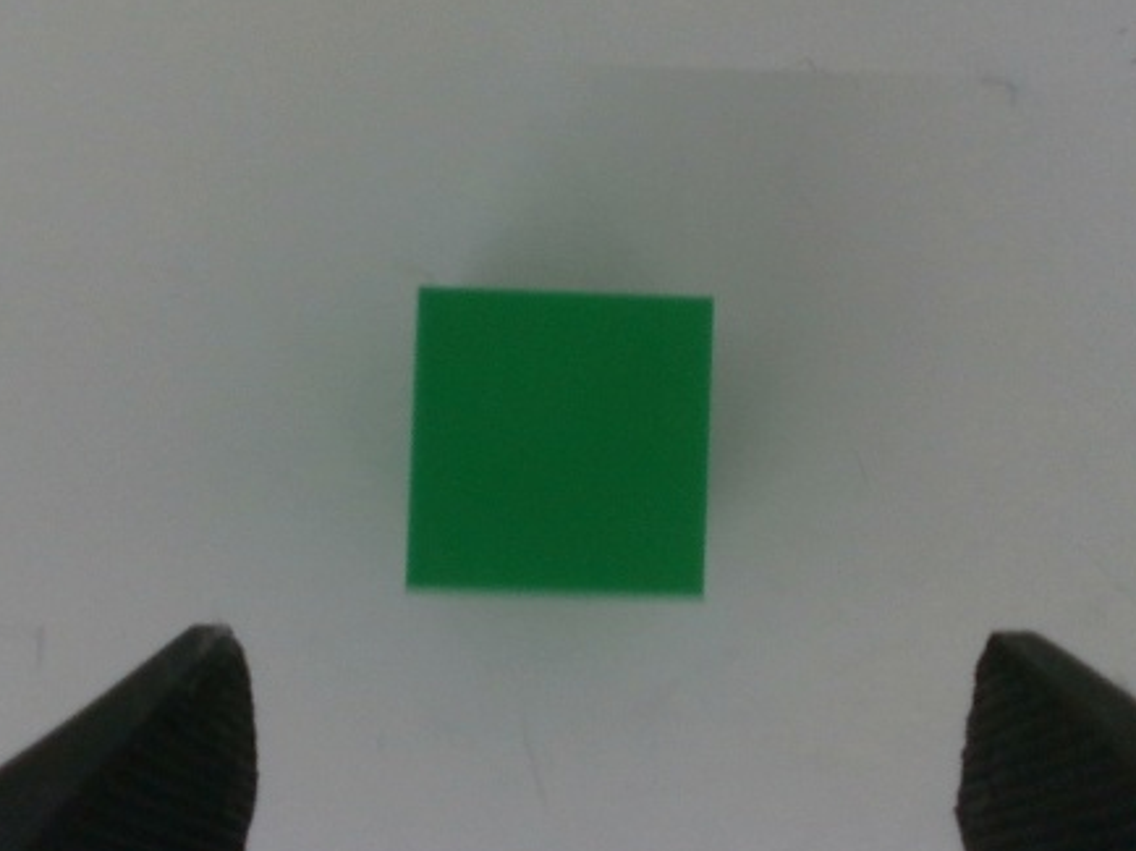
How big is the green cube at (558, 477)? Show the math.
True size ≈ 5.0 cm
Endpoints: (554, 592), (565, 292)
Size in pixels = √((565 - 554)² + (592 - 292)²) = 300 px
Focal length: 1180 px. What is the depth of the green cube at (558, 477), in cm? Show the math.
Depth = focal length · true size / size in pixels = 1180 · 5.0 / 300 = 19.7 cm
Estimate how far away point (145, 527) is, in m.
0.241
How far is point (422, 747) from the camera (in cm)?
24.2
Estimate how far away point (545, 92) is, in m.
0.244
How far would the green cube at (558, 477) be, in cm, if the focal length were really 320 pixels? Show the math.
Depth = focal length · true size / size in pixels = 320 · 5.0 / 300 = 5.3 cm
